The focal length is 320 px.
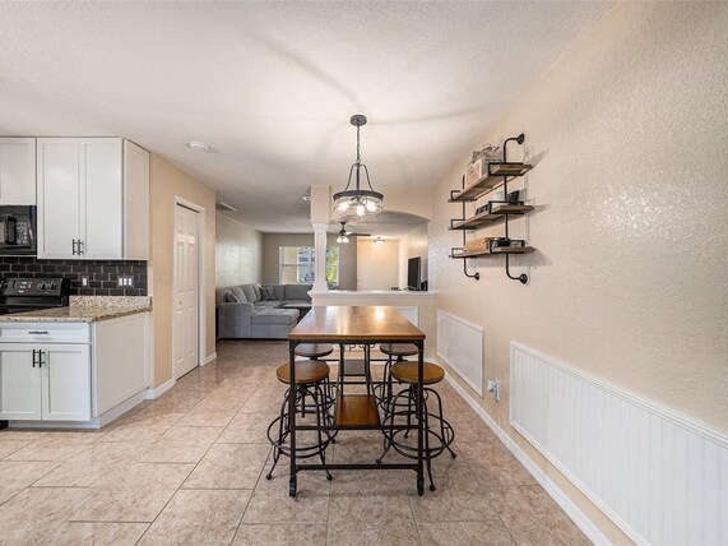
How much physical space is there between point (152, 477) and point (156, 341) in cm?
161

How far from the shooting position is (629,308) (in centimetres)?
144

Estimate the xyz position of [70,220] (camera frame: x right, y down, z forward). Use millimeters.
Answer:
(-2725, -490, 2803)

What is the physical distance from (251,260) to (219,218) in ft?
7.19

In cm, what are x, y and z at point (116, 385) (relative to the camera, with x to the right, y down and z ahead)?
(-219, 99, 270)

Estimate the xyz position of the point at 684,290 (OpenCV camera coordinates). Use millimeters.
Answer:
(1149, 62, 1226)

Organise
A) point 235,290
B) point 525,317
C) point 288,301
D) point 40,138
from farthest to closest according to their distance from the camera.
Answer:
point 288,301 → point 235,290 → point 40,138 → point 525,317

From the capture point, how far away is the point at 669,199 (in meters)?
1.27

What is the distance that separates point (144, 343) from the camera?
122 inches

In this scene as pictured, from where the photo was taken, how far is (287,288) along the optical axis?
28.6ft

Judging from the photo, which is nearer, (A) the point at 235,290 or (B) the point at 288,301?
(A) the point at 235,290

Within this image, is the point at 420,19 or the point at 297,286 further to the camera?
the point at 297,286

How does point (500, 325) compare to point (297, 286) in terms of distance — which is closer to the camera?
point (500, 325)

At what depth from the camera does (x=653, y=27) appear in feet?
4.40

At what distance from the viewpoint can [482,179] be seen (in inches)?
89.9

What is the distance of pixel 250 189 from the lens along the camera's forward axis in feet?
14.9

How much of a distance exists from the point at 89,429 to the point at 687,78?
4186 mm

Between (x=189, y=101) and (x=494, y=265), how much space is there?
2.59 meters

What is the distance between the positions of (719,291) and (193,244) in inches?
179

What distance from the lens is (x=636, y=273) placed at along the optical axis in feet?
4.62

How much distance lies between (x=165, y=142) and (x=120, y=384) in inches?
88.5

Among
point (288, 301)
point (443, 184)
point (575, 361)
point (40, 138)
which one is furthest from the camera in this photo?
point (288, 301)

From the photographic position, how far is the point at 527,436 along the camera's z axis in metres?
2.18
